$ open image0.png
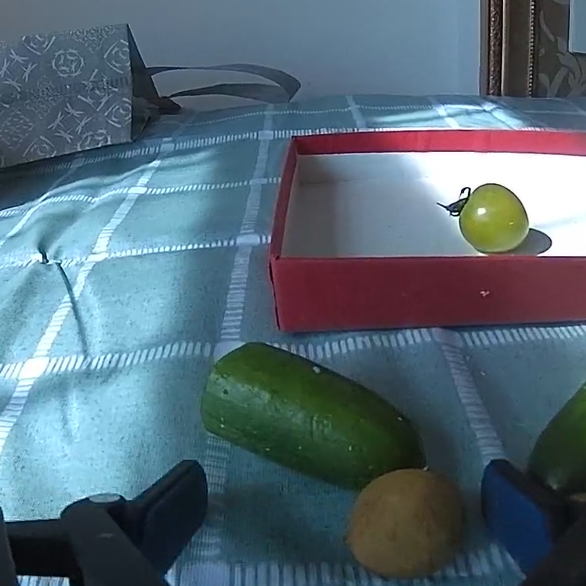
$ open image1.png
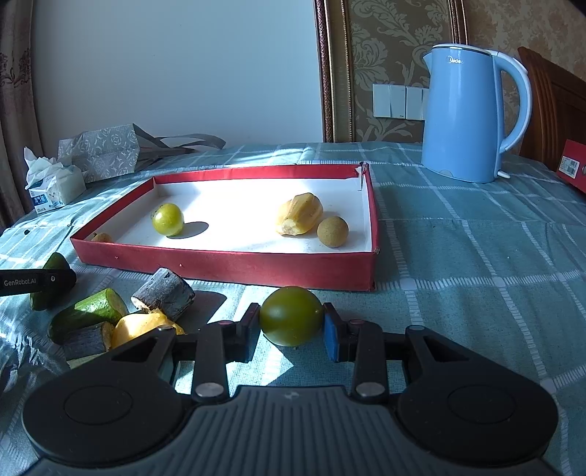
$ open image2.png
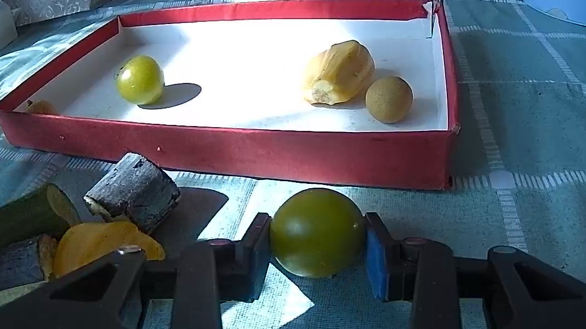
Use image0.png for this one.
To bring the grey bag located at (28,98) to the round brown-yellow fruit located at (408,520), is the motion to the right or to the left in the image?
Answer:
right
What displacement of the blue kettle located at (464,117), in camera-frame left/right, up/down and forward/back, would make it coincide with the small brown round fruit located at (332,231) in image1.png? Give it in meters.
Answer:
0.244 left, 0.192 down and 0.110 back
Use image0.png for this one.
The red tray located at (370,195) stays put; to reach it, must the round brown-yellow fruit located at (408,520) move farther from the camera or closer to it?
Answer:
farther
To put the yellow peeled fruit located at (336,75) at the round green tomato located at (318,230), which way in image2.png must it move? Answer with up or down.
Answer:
down
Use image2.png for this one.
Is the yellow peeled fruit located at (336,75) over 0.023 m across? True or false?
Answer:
true
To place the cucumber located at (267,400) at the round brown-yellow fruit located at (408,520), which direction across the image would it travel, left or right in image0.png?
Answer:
right
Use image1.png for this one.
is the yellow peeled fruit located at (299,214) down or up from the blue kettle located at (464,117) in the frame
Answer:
down
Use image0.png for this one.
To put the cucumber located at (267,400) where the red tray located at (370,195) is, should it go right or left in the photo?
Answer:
right
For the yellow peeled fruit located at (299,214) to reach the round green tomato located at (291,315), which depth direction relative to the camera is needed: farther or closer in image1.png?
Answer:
closer
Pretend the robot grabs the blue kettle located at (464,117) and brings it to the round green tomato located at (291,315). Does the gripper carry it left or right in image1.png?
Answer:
left
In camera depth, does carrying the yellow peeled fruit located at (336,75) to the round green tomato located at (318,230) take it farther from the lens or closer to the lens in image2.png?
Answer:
closer
